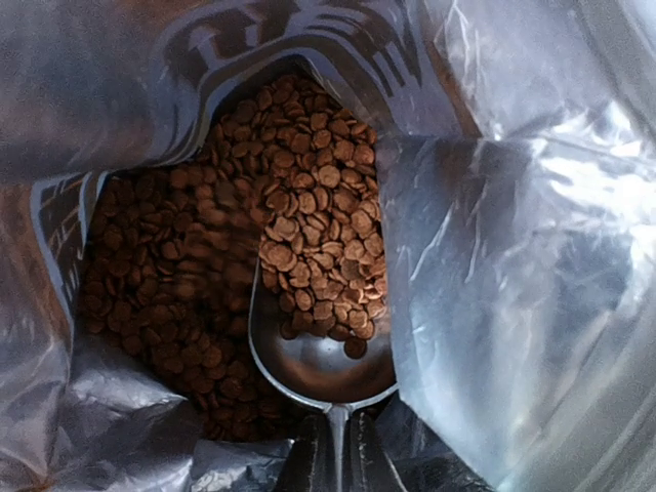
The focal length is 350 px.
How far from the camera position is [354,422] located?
8.2 cm

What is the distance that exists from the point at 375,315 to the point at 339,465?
55mm

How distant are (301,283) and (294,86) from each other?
78 millimetres

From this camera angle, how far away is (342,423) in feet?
0.28

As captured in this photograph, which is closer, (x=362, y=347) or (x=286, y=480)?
(x=286, y=480)

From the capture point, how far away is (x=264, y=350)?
0.11m

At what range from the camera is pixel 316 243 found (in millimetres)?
123

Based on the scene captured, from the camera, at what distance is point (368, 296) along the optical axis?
0.391ft

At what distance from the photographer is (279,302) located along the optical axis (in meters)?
0.12

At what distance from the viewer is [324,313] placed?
11.9cm

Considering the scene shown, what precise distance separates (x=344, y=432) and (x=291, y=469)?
2.2cm

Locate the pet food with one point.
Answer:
(195, 267)

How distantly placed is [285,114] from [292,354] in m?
0.09

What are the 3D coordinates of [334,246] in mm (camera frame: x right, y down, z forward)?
(1, 1, 123)

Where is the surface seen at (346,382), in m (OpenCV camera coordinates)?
(0.004, 0.045, 0.106)

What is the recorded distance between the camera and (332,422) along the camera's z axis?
8.6 cm

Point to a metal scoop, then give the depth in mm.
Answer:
(323, 354), 114 mm
